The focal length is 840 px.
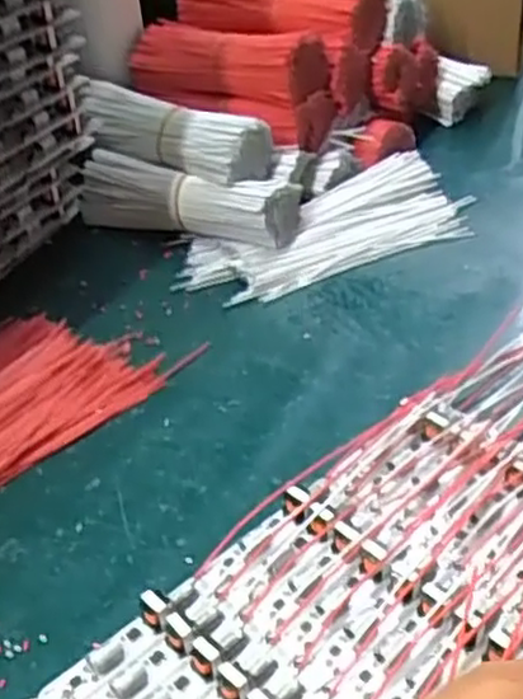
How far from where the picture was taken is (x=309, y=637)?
1.011 feet

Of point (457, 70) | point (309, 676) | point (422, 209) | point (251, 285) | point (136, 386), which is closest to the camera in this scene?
point (309, 676)

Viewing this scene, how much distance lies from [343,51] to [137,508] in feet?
1.081

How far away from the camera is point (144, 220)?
0.544 metres

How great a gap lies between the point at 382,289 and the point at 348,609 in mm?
222

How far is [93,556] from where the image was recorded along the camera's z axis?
1.147 ft

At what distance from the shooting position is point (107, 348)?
44.7cm

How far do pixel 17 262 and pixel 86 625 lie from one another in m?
0.262

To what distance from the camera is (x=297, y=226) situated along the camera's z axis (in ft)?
1.709

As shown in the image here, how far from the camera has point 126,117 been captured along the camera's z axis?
554 mm

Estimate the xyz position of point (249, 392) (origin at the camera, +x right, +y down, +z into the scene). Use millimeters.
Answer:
(-6, 22, 433)

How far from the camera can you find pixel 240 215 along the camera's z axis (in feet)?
1.649

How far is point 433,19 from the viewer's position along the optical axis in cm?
65.8

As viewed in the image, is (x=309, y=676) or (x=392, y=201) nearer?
(x=309, y=676)

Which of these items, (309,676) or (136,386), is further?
(136,386)

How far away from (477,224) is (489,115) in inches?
6.17

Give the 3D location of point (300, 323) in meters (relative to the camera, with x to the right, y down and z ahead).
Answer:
(0.022, -0.014, 0.473)

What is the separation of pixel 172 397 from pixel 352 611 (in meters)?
0.157

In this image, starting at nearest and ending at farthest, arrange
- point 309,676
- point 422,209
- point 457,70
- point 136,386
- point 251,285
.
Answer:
point 309,676 < point 136,386 < point 251,285 < point 422,209 < point 457,70

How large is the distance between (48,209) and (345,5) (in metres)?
0.227

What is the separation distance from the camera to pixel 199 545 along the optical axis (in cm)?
35.0

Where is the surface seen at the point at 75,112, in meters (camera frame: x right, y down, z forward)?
(-0.106, -0.134, 0.497)

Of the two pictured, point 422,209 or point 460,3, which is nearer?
point 422,209
